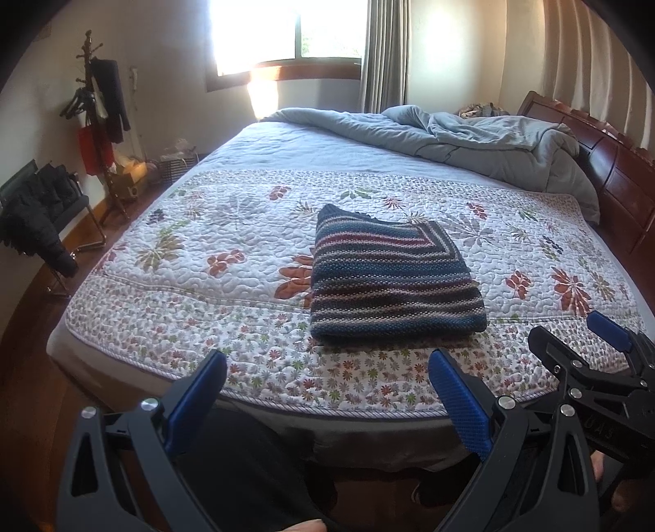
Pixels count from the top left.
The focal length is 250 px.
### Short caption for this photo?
Folded knitwear on a bed

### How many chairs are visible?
One chair

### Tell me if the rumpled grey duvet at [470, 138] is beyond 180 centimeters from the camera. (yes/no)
no

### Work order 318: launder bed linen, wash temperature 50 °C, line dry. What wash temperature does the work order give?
The work order gives a wash temperature of 50 °C.

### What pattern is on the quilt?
The quilt has a print of flowers and leaves on a white background.

